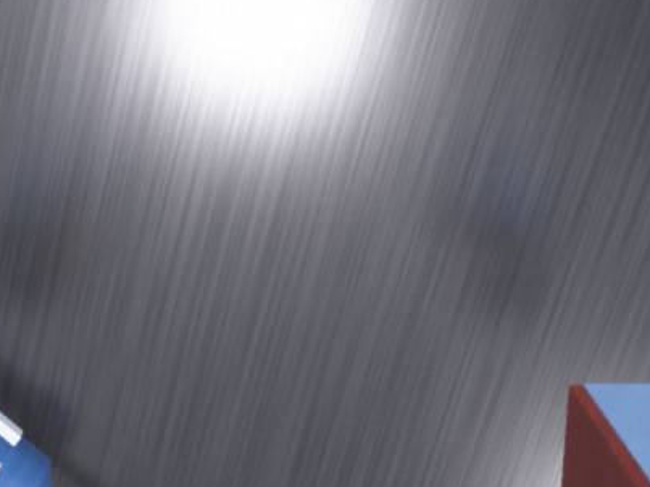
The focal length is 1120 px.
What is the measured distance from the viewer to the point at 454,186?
7.14 inches

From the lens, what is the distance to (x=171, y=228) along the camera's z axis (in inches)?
7.18

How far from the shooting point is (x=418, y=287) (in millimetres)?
187

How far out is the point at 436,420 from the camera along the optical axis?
0.194 m

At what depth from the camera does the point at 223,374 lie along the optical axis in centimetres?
19.1

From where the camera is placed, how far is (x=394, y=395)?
0.193 m
